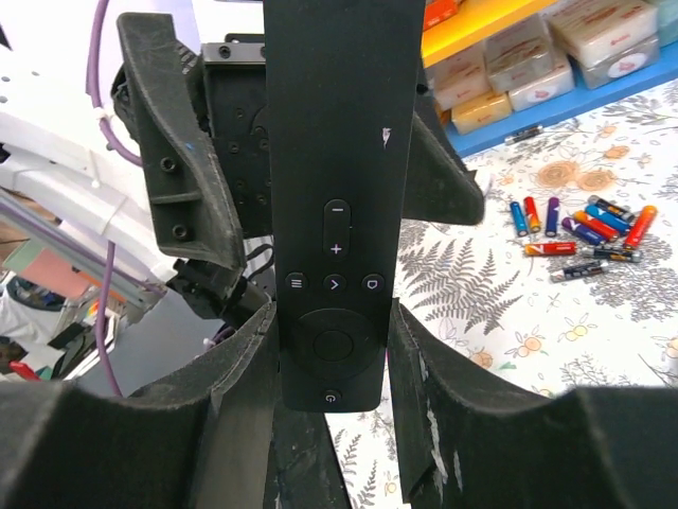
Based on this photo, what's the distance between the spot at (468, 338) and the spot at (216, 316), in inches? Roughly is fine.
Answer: roughly 12 inches
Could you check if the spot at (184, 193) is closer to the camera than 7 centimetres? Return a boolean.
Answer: false
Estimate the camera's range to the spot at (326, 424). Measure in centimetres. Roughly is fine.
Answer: roughly 41 centimetres
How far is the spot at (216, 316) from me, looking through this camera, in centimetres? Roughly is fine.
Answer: roughly 50 centimetres
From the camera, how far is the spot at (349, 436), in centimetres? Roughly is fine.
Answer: roughly 38 centimetres
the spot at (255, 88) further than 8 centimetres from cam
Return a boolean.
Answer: true
